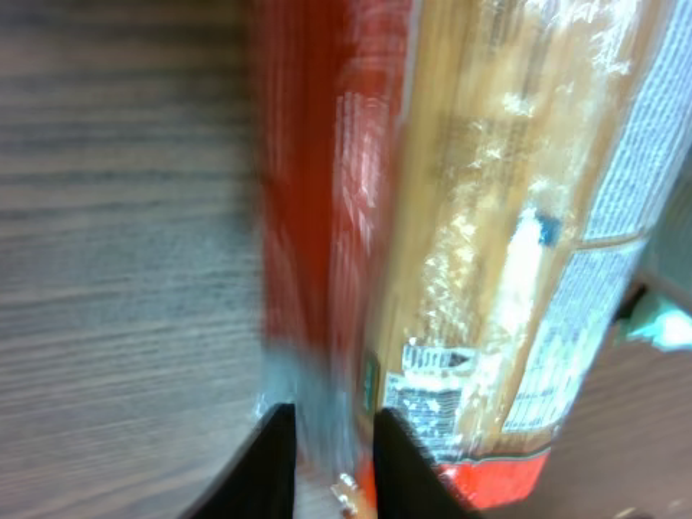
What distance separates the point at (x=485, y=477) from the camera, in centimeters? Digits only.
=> 18.7
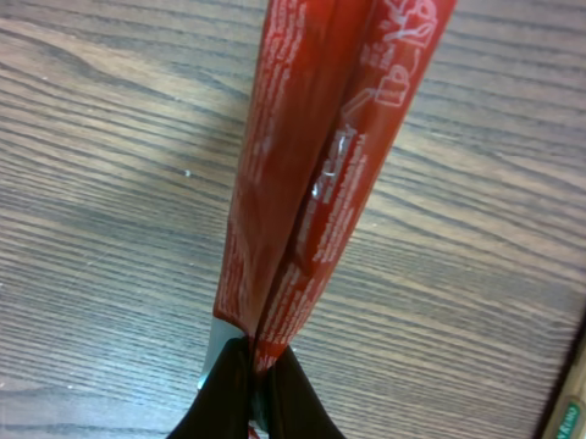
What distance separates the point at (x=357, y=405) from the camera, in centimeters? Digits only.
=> 20.3
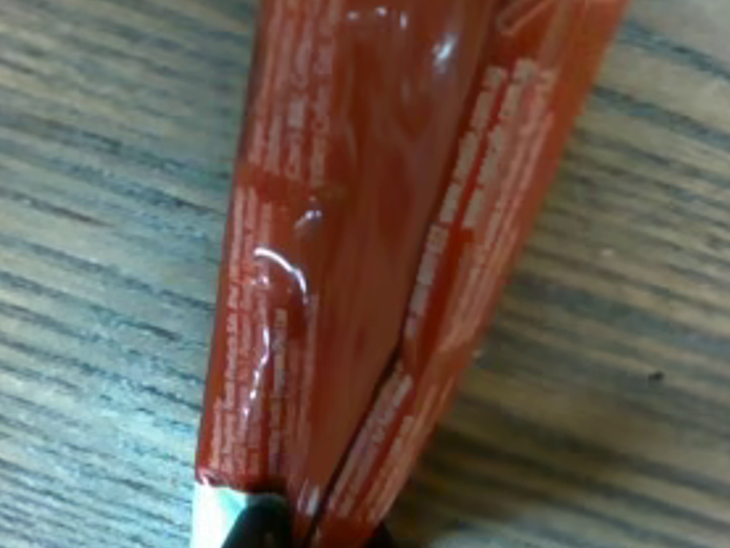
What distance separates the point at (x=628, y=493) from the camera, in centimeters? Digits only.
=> 9.2
